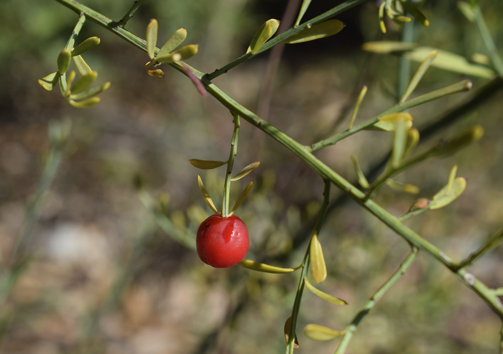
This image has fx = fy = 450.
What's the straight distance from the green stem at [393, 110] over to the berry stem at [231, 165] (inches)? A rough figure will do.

Somewhere around 1 in.

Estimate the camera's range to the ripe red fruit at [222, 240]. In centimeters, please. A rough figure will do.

The camera is 7 cm from the ripe red fruit at [222, 240].

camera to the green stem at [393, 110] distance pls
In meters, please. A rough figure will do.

Maybe 0.06 m.

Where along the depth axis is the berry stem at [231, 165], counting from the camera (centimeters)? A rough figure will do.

6 cm from the camera.

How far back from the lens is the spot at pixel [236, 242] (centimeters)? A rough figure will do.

It's about 7 cm away.

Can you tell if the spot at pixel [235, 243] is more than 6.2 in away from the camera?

no

